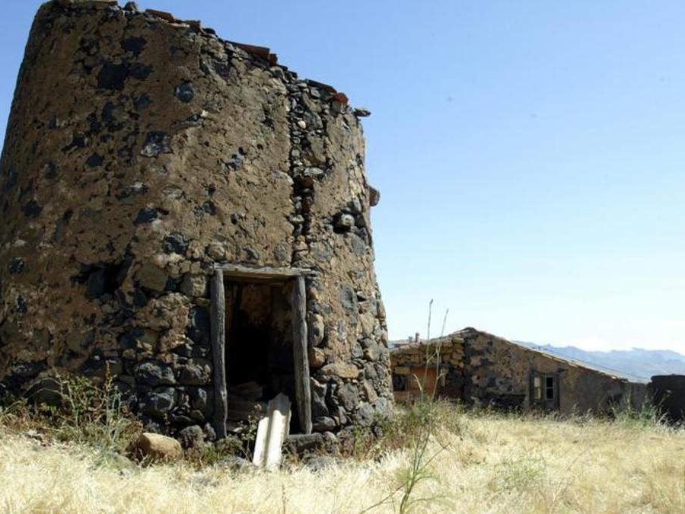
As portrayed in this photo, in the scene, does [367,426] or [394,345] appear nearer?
[367,426]

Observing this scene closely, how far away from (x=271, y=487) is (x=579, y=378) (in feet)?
37.9

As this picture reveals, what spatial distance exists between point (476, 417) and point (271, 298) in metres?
6.12

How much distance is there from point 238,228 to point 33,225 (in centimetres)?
195

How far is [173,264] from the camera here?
656 cm

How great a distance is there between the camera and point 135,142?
683cm

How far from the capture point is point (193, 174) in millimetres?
6853

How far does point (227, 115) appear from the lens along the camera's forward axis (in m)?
7.17

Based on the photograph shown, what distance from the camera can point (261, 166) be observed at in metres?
7.31

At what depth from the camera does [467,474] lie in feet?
21.0

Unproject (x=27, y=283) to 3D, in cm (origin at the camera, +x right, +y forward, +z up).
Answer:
(-292, 676, -25)

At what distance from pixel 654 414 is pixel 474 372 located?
12.9ft

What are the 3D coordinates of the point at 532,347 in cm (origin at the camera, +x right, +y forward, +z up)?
(411, 1579, -196)

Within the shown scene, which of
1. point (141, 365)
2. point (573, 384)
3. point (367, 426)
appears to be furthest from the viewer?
point (573, 384)

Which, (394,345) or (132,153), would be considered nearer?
(132,153)

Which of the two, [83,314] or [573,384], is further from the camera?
[573,384]

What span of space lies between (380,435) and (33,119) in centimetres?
484

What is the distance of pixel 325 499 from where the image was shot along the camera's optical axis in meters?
4.83

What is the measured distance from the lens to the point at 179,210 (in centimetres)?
671

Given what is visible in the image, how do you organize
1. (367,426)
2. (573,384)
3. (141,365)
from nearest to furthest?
(141,365) < (367,426) < (573,384)

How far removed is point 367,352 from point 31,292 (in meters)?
3.44

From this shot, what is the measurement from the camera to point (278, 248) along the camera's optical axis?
7.22 m

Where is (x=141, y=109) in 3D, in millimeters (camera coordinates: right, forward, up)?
(-1910, 6937, 1406)
